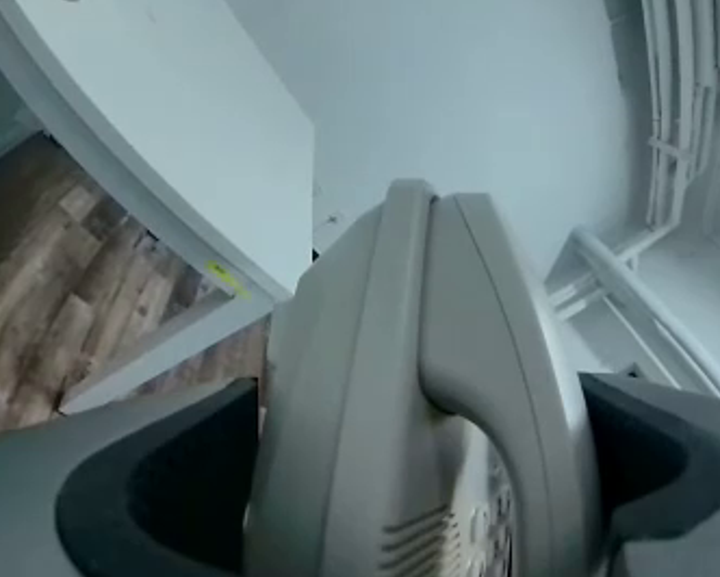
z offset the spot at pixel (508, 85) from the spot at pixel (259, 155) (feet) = 3.0
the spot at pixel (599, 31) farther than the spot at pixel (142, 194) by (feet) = 3.0
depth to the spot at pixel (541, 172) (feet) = 6.4
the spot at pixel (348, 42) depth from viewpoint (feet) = 4.2
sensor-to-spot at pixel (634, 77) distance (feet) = 4.7
